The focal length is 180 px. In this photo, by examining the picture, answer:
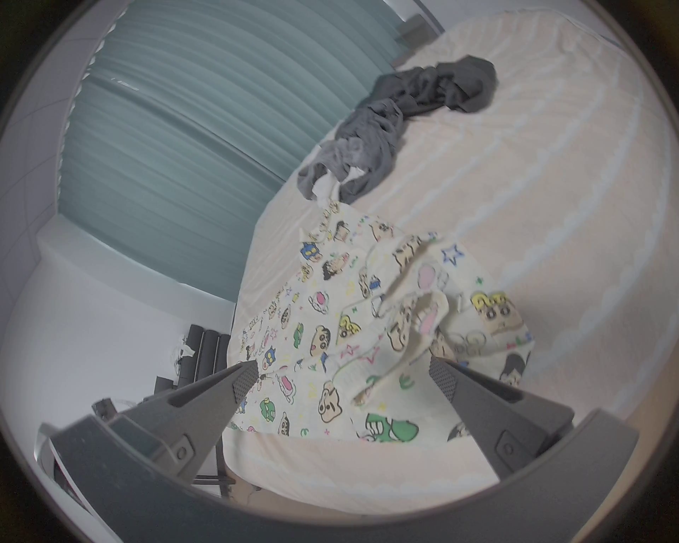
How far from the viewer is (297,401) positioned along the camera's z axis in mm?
235

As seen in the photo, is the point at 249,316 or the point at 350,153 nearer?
the point at 350,153

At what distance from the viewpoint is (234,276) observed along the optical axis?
1973 mm

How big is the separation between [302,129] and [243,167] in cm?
54.1

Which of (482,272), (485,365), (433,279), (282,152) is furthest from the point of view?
(282,152)

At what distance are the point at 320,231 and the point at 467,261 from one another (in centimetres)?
32.3

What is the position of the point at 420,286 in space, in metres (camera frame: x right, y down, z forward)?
(0.090, 0.016, 0.191)

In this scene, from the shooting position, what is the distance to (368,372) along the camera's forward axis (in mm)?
154

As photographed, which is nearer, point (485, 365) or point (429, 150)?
point (485, 365)

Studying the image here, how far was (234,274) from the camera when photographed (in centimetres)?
195.3

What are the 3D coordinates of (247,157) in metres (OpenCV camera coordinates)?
(-0.708, -0.878, 1.184)

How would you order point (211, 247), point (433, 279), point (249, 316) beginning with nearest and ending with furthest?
1. point (433, 279)
2. point (249, 316)
3. point (211, 247)

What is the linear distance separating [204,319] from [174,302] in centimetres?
39.9

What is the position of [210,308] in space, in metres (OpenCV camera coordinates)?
(-1.579, 0.456, 1.954)

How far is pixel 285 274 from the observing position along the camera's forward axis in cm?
48.2

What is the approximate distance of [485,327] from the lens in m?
0.129

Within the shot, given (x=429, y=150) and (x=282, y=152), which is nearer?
(x=429, y=150)

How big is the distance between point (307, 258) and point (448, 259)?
0.266m

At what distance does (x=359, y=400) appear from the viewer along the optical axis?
0.143 metres

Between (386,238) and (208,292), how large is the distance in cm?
247.7

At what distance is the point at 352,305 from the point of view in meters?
0.245

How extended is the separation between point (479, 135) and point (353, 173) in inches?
10.00

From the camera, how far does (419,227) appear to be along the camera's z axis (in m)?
0.231
